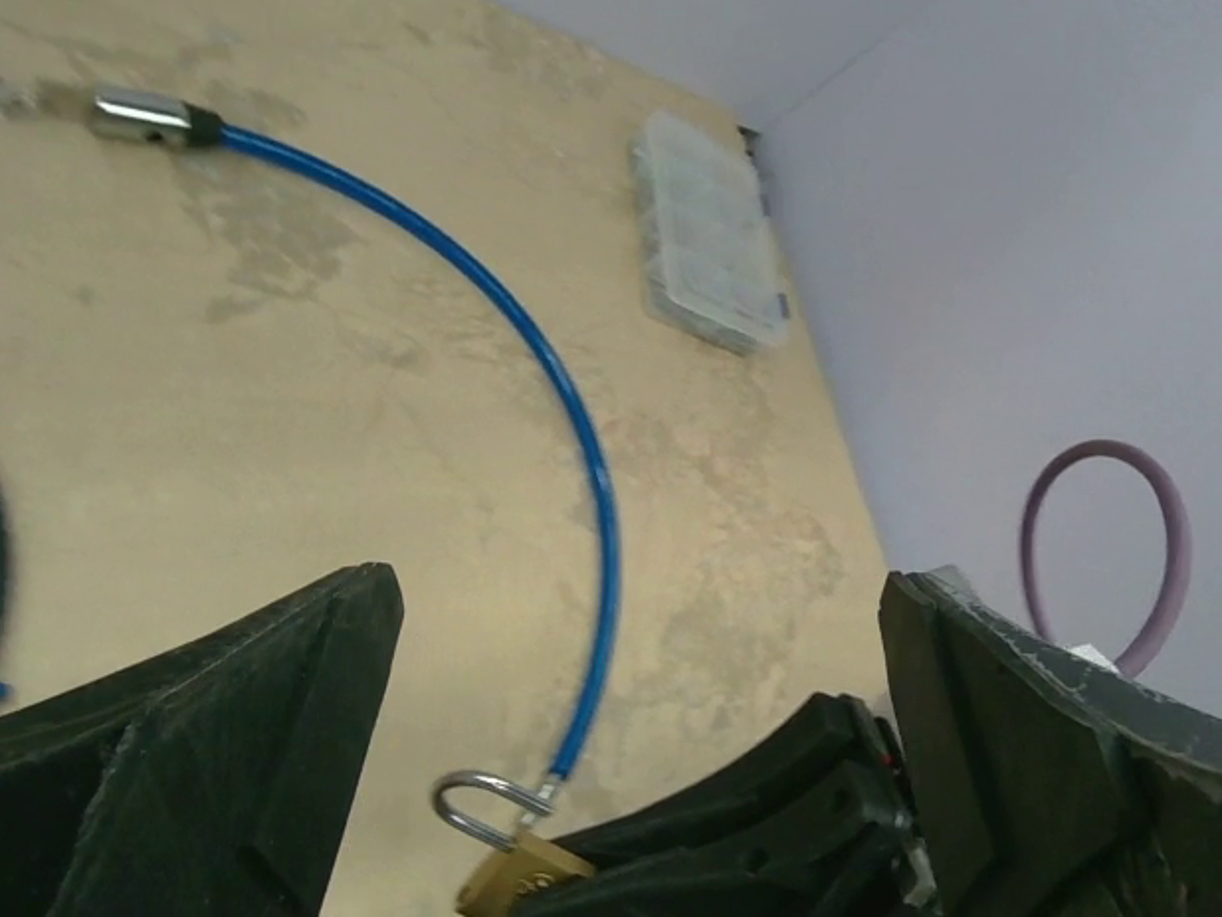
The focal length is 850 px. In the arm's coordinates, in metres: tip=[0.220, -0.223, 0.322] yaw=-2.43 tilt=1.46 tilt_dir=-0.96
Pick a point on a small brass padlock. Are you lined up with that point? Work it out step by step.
Small brass padlock: at (525, 868)
Where the gripper would land if lowered straight down: (131, 821)
Gap right in the image: about 0.079 m
Gap up in the image: about -0.025 m
Image right, in the arm's axes = (cos(yaw), sin(yaw)) = (cos(-2.43), sin(-2.43)) = (-0.757, -0.653)
Image up, in the arm's axes = (-sin(yaw), cos(yaw)) = (0.653, -0.757)
Move = gap right * image right + gap up * image up = 0.079 * (-0.757, -0.653) + (-0.025) * (0.653, -0.757) = (-0.076, -0.033) m
Goal = tip + move = (0.220, -0.223) + (-0.076, -0.033) = (0.144, -0.256) m
Length of the move = sqrt((-0.076)^2 + (-0.033)^2) = 0.083 m
Lined up (within 0.02 m)? 0.083 >= 0.02, so no
